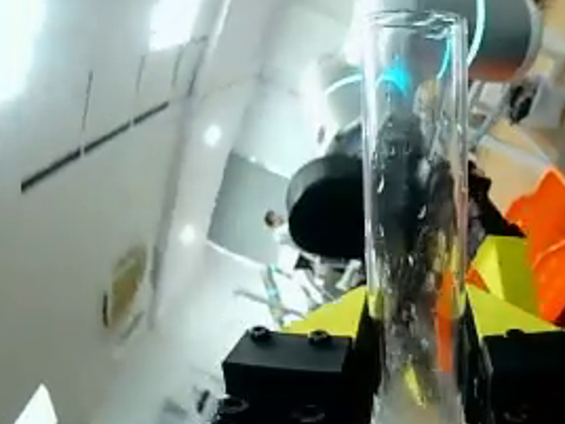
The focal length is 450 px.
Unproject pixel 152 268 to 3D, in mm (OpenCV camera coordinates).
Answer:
(-1498, 680, 4966)

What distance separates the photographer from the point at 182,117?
13.445 ft

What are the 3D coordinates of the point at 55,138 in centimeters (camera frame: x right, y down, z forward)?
(-134.9, -34.3, 236.0)

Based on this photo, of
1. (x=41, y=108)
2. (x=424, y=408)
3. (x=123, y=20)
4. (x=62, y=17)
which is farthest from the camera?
(x=123, y=20)

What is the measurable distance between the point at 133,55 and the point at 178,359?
146.06 inches

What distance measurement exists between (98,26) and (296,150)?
3643 mm

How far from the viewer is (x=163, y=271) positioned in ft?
16.63

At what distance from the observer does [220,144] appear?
5.34 m

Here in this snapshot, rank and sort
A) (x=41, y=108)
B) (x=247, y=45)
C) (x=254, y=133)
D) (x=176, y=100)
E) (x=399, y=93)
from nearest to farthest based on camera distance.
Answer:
(x=399, y=93)
(x=41, y=108)
(x=176, y=100)
(x=247, y=45)
(x=254, y=133)

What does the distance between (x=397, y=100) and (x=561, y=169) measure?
67.6 centimetres

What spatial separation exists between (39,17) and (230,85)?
3.12 metres

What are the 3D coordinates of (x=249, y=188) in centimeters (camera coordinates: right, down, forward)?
(-43.9, -29.8, 602.6)

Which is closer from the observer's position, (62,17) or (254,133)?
(62,17)

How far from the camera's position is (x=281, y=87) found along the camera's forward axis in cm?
534.6

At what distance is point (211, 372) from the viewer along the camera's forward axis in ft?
16.90

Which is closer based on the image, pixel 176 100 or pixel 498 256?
pixel 498 256

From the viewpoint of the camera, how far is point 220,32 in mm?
3786

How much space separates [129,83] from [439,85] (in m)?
3.13

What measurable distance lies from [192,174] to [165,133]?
980 mm

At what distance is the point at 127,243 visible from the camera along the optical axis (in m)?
4.02

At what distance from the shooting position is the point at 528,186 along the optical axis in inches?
94.44

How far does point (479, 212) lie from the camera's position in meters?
0.23

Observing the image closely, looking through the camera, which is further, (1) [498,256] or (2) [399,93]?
(1) [498,256]
